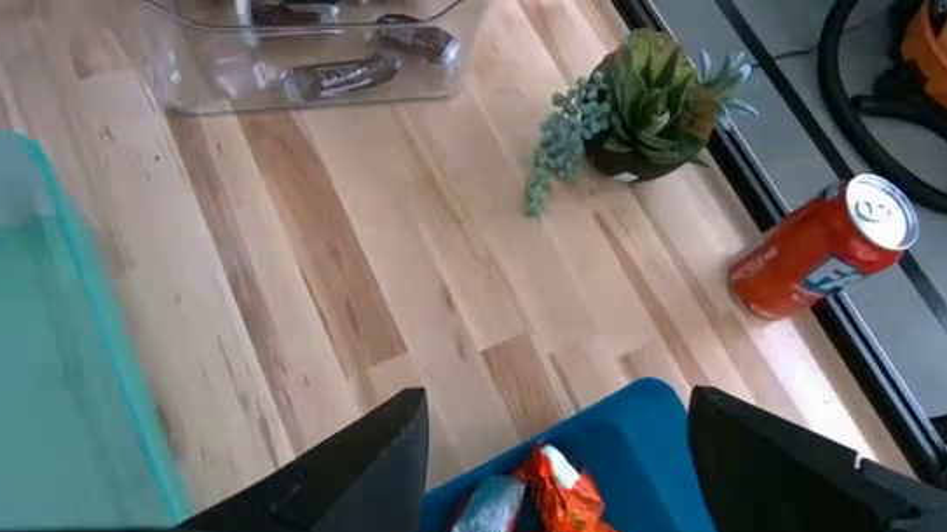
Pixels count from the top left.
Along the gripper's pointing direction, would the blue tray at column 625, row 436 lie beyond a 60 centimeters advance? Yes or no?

no

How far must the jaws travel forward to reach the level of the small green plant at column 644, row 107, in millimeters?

309 millimeters

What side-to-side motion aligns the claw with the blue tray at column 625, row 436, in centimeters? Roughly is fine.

right by 7 centimeters

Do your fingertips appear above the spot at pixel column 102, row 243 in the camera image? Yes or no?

no

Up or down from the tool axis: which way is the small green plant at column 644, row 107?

up

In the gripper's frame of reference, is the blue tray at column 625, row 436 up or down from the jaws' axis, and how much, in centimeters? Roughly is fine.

down by 16 centimeters

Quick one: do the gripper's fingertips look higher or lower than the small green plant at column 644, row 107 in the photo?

lower

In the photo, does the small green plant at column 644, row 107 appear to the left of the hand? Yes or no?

no

